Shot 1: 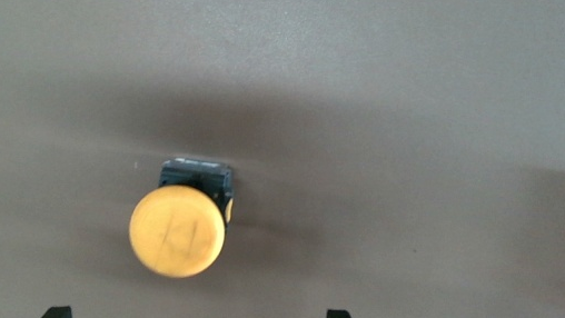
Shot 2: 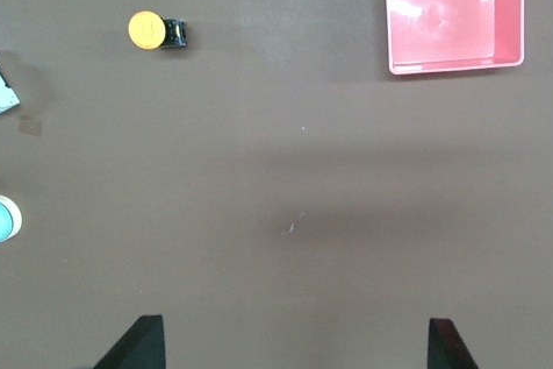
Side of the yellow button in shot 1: left.
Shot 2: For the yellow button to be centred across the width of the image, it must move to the right.
